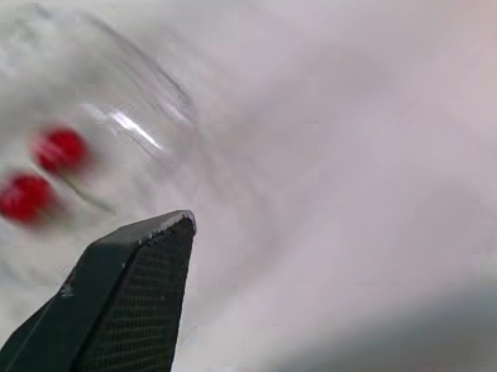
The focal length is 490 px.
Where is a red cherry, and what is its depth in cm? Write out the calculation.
Location: (24, 198)
Edge pixels: (7, 218), (41, 177)
Span in pixels = √((41 - 7)² + (218 - 177)²) = 53 px
True span ≈ 3.0 cm
Depth = focal length × true span / span in pixels = 490 × 3.0 / 53 = 27.7 cm
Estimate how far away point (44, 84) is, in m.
0.36
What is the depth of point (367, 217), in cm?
27.5
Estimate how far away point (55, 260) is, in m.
0.28
